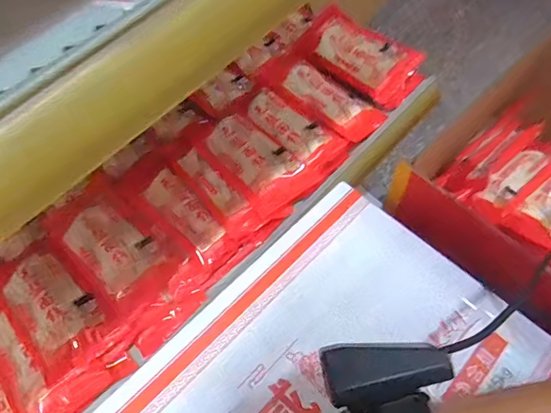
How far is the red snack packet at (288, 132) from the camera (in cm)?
52.2
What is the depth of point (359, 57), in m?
0.56
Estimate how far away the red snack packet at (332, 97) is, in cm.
54.2
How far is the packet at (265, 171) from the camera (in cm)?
48.7
